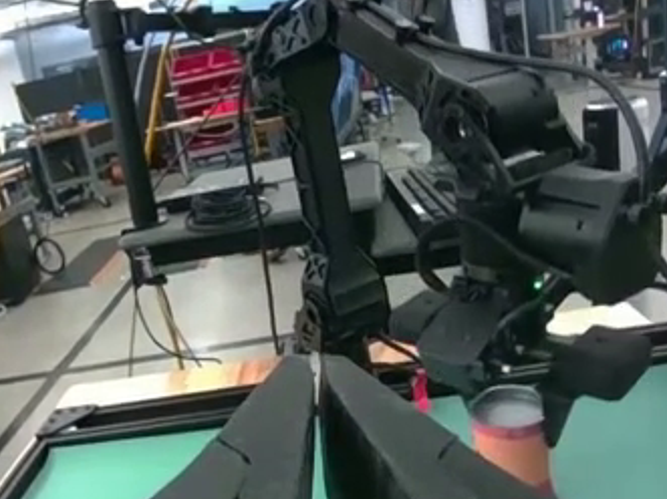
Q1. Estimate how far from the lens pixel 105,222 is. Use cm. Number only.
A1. 569.7

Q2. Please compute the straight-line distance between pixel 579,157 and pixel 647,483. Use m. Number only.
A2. 0.279

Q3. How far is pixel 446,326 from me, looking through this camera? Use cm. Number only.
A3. 48.2

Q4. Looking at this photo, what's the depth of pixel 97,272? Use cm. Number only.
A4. 456.3

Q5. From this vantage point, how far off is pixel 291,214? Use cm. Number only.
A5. 109.3

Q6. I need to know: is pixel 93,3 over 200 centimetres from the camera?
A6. no

